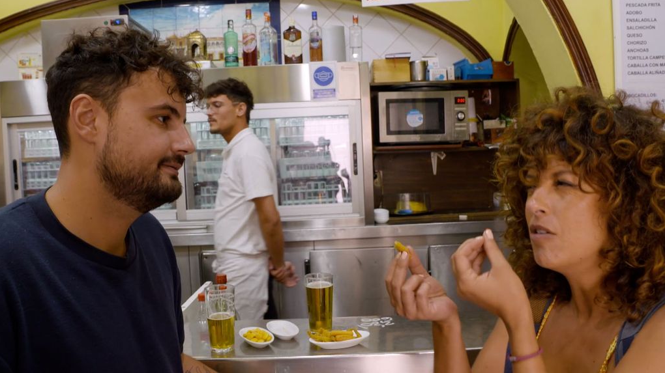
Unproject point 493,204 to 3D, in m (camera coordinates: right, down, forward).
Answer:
(1.41, 0.16, 4.86)

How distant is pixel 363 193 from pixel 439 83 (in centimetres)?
106

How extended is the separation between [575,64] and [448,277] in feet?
6.85

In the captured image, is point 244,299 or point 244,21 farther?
point 244,21

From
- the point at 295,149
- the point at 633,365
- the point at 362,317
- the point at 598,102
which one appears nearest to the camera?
the point at 633,365

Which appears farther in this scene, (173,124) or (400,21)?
(400,21)

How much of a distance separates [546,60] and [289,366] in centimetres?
191

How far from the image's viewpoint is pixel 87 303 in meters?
1.15

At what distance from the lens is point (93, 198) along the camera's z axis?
1219mm

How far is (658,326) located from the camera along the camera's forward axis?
116cm

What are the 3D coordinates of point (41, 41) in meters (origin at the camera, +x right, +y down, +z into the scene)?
(-2.42, -1.21, 4.61)

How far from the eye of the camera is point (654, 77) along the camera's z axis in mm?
2353

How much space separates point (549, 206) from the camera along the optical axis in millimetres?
1308

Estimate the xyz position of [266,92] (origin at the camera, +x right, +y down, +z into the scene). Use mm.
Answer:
(-488, -700, 4132)

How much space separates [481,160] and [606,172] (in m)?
3.67

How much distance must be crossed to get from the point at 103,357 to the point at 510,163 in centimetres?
111

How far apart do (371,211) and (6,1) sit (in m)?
3.64

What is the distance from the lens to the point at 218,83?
3.27 m

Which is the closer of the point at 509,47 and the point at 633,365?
the point at 633,365

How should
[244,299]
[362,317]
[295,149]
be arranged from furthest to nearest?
[295,149], [244,299], [362,317]

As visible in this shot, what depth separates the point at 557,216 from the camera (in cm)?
129

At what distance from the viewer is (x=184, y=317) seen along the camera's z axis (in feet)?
6.85

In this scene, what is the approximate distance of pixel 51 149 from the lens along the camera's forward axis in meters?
4.33
